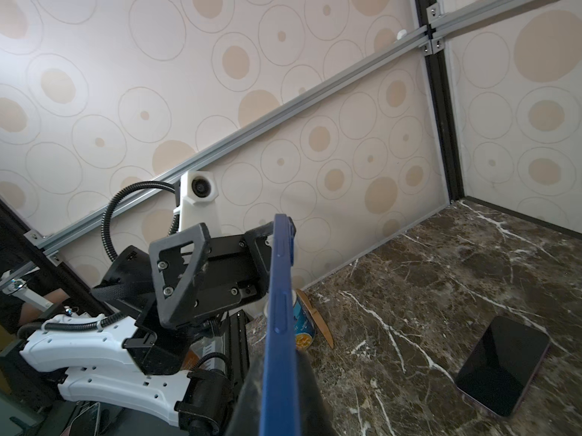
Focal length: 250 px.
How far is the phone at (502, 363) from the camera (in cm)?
39.8
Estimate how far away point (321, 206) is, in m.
0.71
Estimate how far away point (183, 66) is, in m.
0.53
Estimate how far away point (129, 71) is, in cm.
51.3
